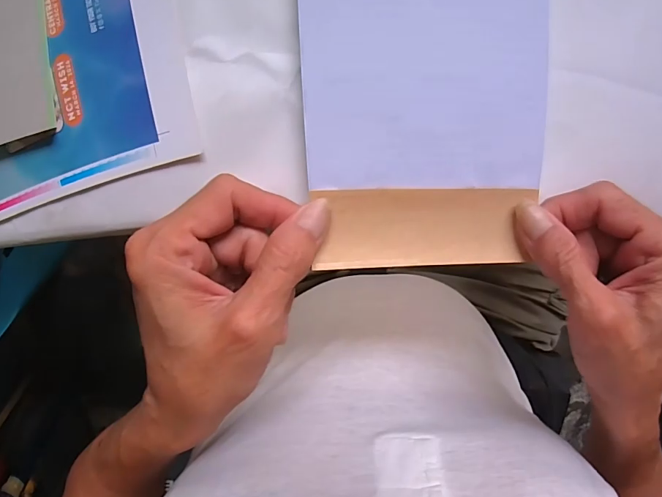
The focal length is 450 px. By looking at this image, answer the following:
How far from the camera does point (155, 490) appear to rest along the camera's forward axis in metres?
0.242

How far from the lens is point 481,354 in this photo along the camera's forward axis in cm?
35.2

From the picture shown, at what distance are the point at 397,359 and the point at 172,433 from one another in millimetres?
163

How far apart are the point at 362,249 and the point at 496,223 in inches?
2.53

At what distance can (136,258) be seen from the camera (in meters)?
0.172

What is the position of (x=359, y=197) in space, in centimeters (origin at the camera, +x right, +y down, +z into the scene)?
(1.2, -2.2, 19.8)

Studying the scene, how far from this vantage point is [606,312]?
0.528 feet

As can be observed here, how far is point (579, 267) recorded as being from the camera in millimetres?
174

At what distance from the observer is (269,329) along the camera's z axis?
17.4 centimetres

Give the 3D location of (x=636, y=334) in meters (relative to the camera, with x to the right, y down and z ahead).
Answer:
(0.133, 0.034, 0.160)

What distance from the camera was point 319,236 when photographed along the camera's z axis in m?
0.191

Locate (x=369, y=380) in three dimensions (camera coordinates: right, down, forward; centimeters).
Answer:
(2.5, 8.4, 27.9)

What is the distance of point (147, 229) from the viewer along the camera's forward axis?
17.7cm

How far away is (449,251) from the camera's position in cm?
20.0
